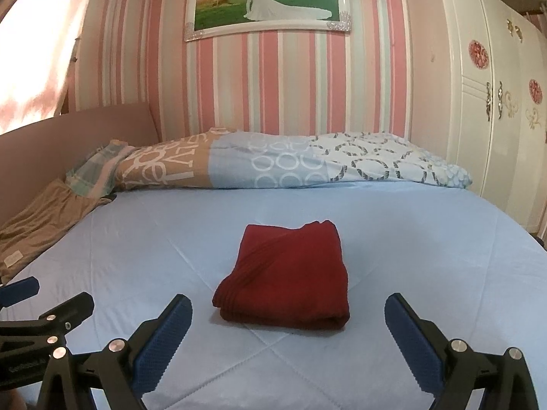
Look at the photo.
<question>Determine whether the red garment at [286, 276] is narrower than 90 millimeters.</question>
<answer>no</answer>
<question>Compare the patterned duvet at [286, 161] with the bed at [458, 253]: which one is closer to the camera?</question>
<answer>the bed</answer>
